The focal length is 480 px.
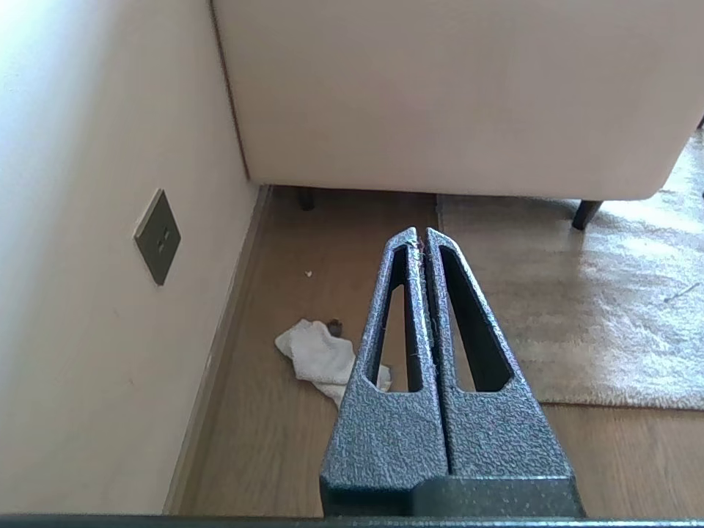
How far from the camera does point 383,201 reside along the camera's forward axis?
1.174m

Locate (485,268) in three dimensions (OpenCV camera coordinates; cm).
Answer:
(28.5, 0.9, 101.9)

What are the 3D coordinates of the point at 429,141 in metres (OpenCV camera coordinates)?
(0.142, -0.225, 0.885)

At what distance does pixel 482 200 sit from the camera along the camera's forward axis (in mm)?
1166

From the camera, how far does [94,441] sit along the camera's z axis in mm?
473

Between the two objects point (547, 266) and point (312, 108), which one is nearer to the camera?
point (312, 108)

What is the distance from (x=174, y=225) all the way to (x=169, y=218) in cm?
1.8

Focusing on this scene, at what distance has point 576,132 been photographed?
85.1 centimetres

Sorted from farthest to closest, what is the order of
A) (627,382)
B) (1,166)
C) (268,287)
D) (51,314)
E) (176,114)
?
(268,287) → (627,382) → (176,114) → (51,314) → (1,166)

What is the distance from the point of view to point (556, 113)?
32.55 inches

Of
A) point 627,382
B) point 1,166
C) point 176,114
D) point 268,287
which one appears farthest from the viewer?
point 268,287

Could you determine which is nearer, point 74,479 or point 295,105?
point 74,479

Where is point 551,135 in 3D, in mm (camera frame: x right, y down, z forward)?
(363, -235, 859)

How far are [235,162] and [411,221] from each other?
428 mm

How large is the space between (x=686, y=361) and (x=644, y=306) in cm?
13.2

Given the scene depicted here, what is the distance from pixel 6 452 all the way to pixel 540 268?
944 mm

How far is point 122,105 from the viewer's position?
1.626 ft

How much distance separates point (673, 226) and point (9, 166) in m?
1.272

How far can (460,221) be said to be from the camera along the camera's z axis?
1.119 m

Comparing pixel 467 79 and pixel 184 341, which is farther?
pixel 467 79

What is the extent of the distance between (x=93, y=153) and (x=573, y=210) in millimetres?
1044

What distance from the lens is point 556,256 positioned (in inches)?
41.18

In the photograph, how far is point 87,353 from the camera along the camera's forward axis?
0.454 meters
